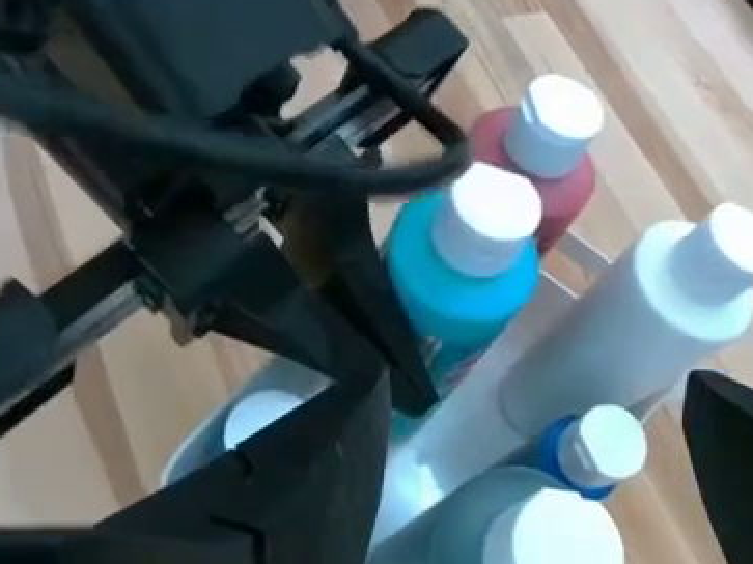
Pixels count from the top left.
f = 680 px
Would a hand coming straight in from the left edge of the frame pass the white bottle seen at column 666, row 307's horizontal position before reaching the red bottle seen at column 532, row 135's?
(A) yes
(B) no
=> B
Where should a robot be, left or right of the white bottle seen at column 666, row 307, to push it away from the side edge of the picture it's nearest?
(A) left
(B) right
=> B
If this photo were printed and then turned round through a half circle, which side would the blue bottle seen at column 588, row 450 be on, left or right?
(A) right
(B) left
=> B
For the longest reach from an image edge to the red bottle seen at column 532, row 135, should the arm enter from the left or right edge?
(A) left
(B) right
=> A
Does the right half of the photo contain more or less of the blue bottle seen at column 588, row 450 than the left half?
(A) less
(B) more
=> B
